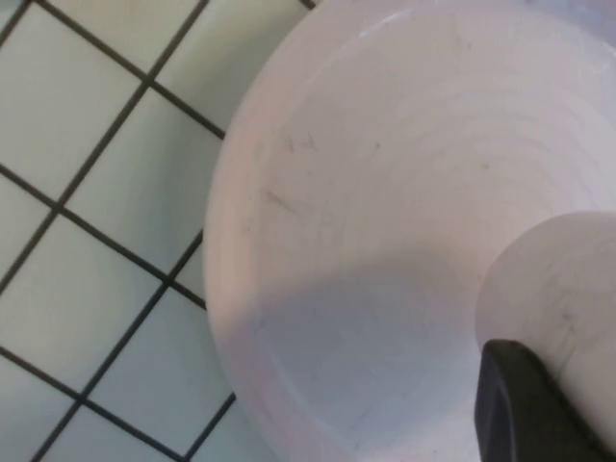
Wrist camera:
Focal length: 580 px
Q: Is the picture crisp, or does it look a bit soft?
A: It looks a bit soft and slightly blurry overall.
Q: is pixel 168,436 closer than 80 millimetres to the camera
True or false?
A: false
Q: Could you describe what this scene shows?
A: A pale pinkish round plate rests on a surface of white square tiles with dark grout lines. At the lower right, a blurry pale rounded object and a black part, likely belonging to the gripper, reach in over the plate.
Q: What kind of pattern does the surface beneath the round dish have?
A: It has a grid of light square tiles separated by dark lines.
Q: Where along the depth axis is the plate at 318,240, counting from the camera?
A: 185 millimetres
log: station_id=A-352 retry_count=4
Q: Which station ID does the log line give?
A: A-352
